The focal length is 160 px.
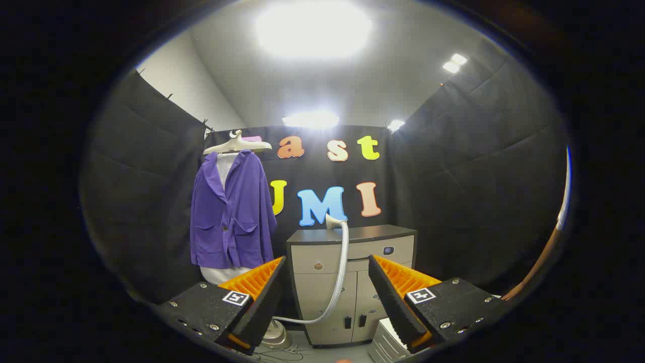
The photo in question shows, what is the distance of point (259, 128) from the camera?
51.43 inches

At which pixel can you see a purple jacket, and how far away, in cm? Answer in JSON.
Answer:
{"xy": [232, 217], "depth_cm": 56.7}

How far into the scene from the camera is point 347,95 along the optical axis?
232.0cm

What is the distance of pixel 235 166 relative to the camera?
2.070 ft

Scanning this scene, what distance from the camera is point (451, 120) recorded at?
635 mm

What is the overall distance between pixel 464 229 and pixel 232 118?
3331 millimetres

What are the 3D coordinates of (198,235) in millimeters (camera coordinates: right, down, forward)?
(-575, 241, 541)

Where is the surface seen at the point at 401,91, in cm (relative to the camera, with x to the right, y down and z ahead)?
(120.6, -181.3, 205.9)

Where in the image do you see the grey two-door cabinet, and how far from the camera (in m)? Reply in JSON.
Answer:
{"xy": [352, 282], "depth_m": 0.585}

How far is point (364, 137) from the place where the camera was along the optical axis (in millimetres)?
1403

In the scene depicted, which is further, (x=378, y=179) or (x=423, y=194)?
(x=378, y=179)

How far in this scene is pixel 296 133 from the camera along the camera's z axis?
1.343 meters

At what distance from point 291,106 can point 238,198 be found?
2660 mm

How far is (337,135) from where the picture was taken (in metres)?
1.379

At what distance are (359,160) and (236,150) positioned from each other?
95.7 cm

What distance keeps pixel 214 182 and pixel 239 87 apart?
2267mm

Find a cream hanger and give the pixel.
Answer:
[237, 145]

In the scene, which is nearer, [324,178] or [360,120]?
[324,178]

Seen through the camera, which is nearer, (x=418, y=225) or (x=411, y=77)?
(x=418, y=225)

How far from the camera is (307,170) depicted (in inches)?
49.57
